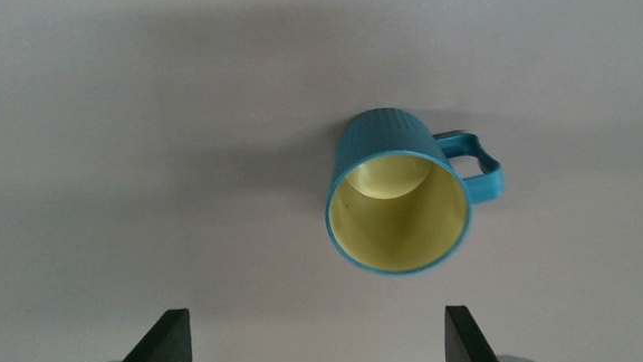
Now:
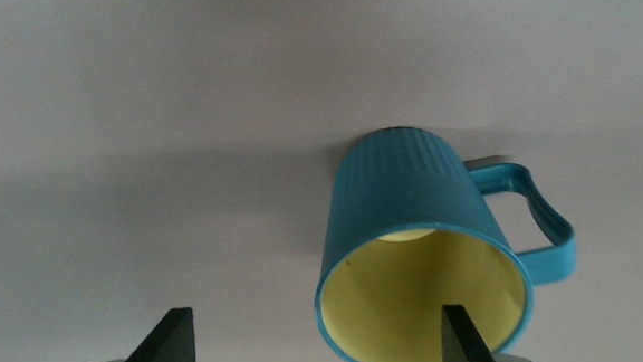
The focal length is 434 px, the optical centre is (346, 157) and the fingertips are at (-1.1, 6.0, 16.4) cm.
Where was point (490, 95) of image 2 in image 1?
[450, 85]
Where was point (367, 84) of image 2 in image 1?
[360, 77]
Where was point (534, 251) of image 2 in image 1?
[473, 178]
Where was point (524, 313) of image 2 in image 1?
[465, 226]
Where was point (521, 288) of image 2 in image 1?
[464, 207]
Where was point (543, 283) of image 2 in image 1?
[479, 202]
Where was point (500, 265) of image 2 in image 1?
[449, 188]
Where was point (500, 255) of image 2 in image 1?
[449, 178]
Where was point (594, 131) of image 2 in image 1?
[529, 112]
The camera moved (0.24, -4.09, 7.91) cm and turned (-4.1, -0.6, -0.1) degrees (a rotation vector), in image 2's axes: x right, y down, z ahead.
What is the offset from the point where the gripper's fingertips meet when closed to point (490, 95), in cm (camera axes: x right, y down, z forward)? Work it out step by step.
In image 1: (450, 85)
Lens distortion: small
Without the rotation = (450, 85) rotated by (4.1, 0.6, 0.1) degrees = (457, 53)
Parallax in y = 53 - 95 = -42 px
Pixels from centre = 53 - 157 = -104 px
Depth = (focal length * move down - pixels from centre * move ahead) / parallax = (434 * (-4.09) - (-104) * 7.91) / (-42) = (-1775.06 - (-822.64)) / (-42) = -952.42 / (-42) = 22.7 cm
Right of the camera = (x - centre x) * depth / focal length = (490 - 346) * 22.7 / 434 = 7.5 cm
Down from the camera = (y - centre y) * depth / focal length = (95 - 157) * 22.7 / 434 = -3.2 cm
From the fingertips = (right, down, depth) - fingertips = (7.5, -3.2, 22.7) - (-1.1, 6.0, 16.4) = (8.6, -9.2, 6.3) cm
If I closed now, would that point be between the fingertips? no
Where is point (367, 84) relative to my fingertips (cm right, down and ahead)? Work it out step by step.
In image 1: (360, 77)
Lens distortion: small
Without the rotation = (360, 77) rotated by (4.1, 0.6, 0.1) degrees = (365, 44)
Parallax in y = 44 - 84 = -40 px
Pixels from centre = 44 - 157 = -113 px
Depth = (focal length * move down - pixels from centre * move ahead) / parallax = (434 * (-4.09) - (-113) * 7.91) / (-40) = (-1775.06 - (-893.83)) / (-40) = -881.23 / (-40) = 22.0 cm
Right of the camera = (x - centre x) * depth / focal length = (367 - 346) * 22.0 / 434 = 1.1 cm
Down from the camera = (y - centre y) * depth / focal length = (84 - 157) * 22.0 / 434 = -3.7 cm
From the fingertips = (right, down, depth) - fingertips = (1.1, -3.7, 22.0) - (-1.1, 6.0, 16.4) = (2.2, -9.7, 5.6) cm
If I closed now, would that point be between the fingertips? no
